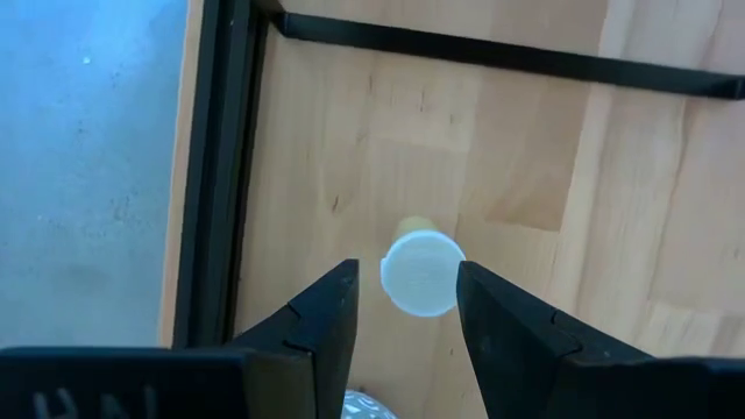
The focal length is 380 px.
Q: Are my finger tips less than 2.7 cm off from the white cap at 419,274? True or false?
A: True.
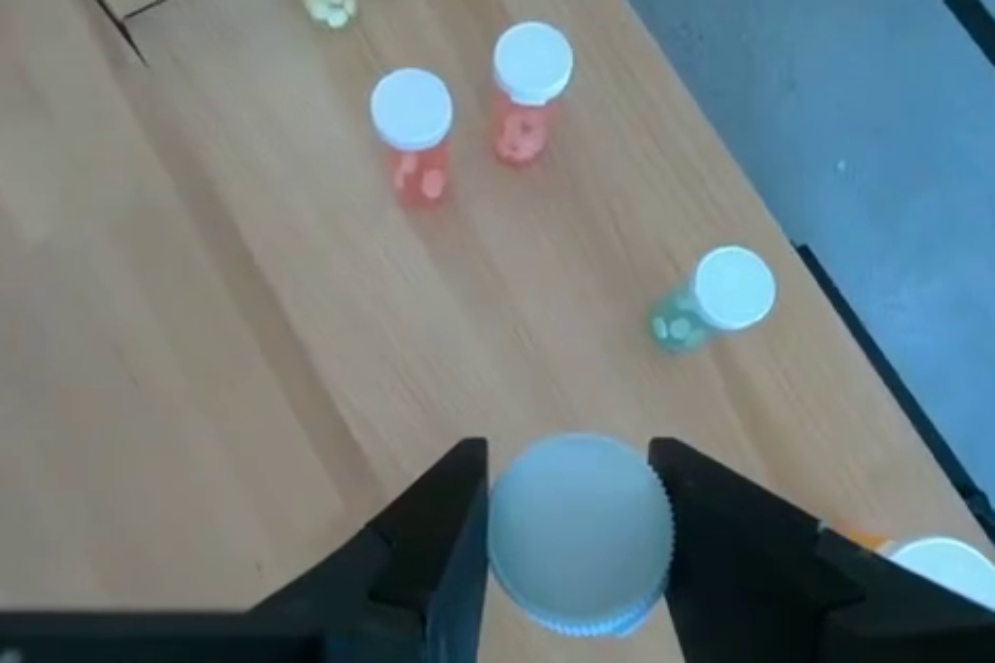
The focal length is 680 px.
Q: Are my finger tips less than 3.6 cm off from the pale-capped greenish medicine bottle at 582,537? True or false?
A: True.
